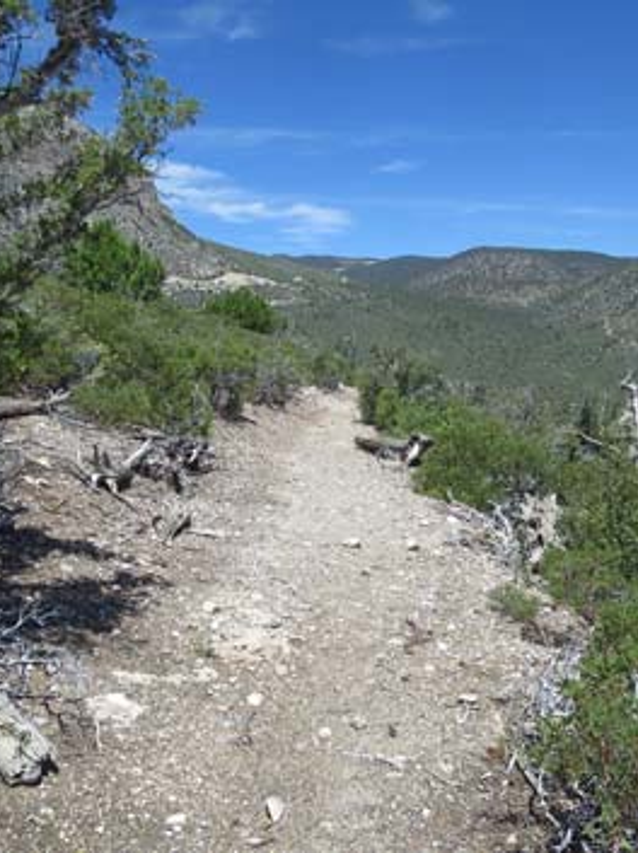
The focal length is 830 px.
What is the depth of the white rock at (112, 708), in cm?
487.1
